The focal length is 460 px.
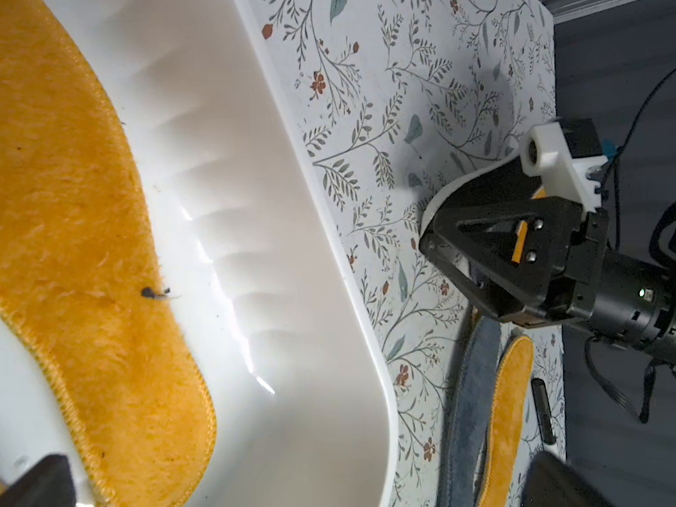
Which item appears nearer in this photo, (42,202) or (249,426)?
(42,202)

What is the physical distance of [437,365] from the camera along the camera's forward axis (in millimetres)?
412

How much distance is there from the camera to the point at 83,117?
6.47 inches

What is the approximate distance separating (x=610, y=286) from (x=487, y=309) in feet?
0.281

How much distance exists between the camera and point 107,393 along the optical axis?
17.2 cm

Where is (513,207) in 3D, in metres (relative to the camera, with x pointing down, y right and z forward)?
(-0.029, 0.112, 0.310)

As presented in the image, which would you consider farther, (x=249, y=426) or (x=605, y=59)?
(x=605, y=59)

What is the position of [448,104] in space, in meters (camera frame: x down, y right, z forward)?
(-0.129, 0.100, 0.425)

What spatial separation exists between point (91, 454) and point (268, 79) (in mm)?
145

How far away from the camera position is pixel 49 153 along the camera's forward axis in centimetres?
15.4

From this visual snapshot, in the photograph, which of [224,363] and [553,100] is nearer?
[224,363]

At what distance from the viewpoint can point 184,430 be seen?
0.674 feet

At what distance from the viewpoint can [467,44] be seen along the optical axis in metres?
0.452

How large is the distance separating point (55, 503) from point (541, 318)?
307mm

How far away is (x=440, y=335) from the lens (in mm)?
417

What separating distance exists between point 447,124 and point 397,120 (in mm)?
83

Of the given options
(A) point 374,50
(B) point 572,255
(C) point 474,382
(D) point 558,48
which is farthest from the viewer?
(D) point 558,48

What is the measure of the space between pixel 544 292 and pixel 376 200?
12.1 centimetres

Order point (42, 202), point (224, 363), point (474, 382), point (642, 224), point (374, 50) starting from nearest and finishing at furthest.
point (42, 202), point (224, 363), point (374, 50), point (474, 382), point (642, 224)

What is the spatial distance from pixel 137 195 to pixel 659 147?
0.680m

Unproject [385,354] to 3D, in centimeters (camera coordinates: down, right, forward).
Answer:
(6.9, 3.3, 35.2)

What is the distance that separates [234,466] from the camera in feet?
0.772

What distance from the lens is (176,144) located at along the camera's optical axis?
7.67 inches
